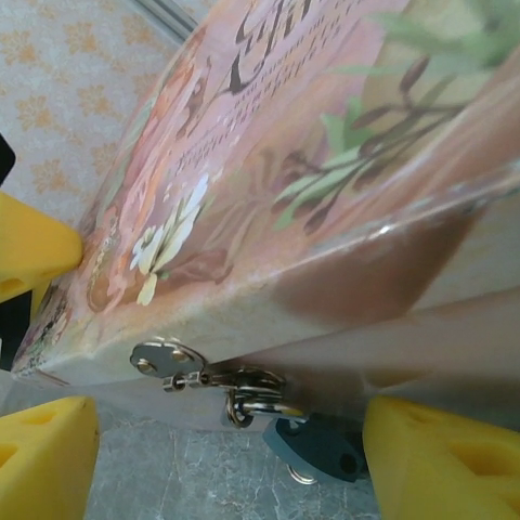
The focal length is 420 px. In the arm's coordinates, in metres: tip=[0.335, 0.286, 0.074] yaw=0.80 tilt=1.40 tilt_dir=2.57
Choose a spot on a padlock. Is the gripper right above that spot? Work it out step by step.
Padlock: pixel (316, 446)
Going straight down, the gripper lands at: (231, 415)
Error right in the picture ~ -0.002 m
Error up in the picture ~ 0.004 m
Picture right, in the arm's axes = (cos(yaw), sin(yaw)) = (cos(0.80), sin(0.80)) = (0.697, 0.717)
Picture up, in the arm's axes = (-sin(yaw), cos(yaw)) = (-0.717, 0.697)
Move = error right * picture right + error up * picture up = -0.002 * (0.697, 0.717) + 0.004 * (-0.717, 0.697) = (-0.004, 0.001) m
Goal = tip + move = (0.335, 0.286) + (-0.004, 0.001) = (0.331, 0.287) m
Distance to move = sqrt((-0.004)**2 + 0.001**2) = 0.004 m
Lined up (within 0.02 m)? 0.004 < 0.02, so yes
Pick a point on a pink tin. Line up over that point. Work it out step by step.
Pink tin: pixel (334, 163)
Going straight down, the gripper lands at: (231, 415)
Error right in the picture ~ 0.055 m
Error up in the picture ~ 0.004 m
Picture right, in the arm's axes = (cos(yaw), sin(yaw)) = (cos(0.80), sin(0.80)) = (0.697, 0.717)
Picture up, in the arm's axes = (-sin(yaw), cos(yaw)) = (-0.717, 0.697)
Move = error right * picture right + error up * picture up = 0.055 * (0.697, 0.717) + 0.004 * (-0.717, 0.697) = (0.035, 0.042) m
Goal = tip + move = (0.335, 0.286) + (0.035, 0.042) = (0.370, 0.328) m
Distance to move = sqrt(0.035**2 + 0.042**2) = 0.055 m
Lined up before moving (within 0.02 m)? 0.055 >= 0.02, so no
